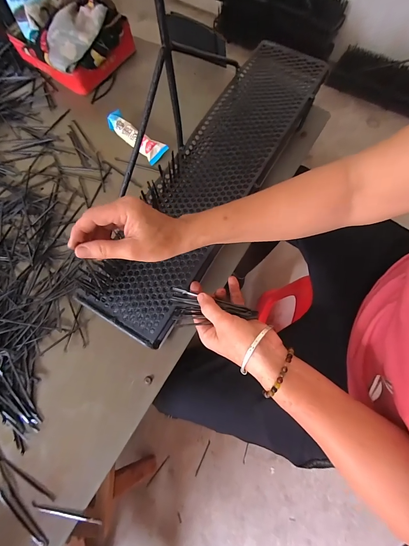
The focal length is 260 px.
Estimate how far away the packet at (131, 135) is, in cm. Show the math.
Edge pixels: (110, 113), (161, 158)
Actual size ≈ 14.1 cm
Size in the image = sqrt((161 - 110)^2 + (158 - 113)^2) = 68 px
Distance from the camera = focal length * actual size / size in the image = 260 * 14.1 / 68 = 53.9 cm
